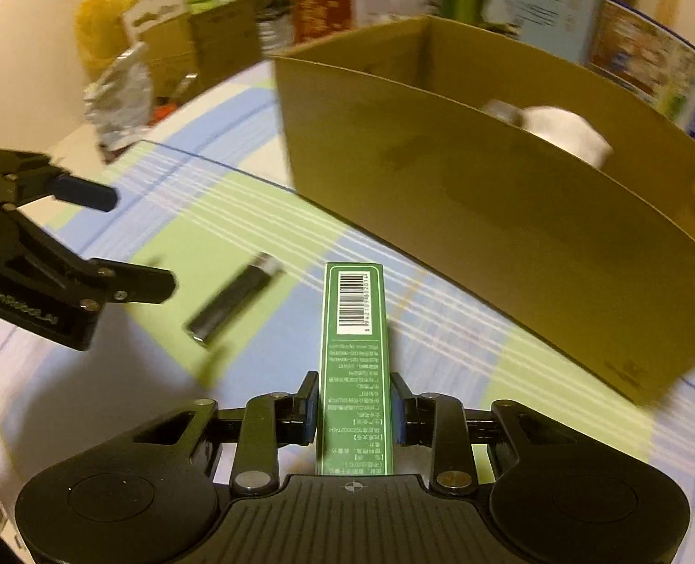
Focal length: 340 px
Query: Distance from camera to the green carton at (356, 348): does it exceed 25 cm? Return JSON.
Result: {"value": false}
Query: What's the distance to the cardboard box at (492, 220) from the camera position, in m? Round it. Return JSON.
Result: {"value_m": 0.17}
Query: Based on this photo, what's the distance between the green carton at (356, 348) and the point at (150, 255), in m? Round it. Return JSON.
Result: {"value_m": 0.22}
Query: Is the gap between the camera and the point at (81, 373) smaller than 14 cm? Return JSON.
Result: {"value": false}
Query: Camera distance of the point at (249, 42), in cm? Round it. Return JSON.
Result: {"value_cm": 106}
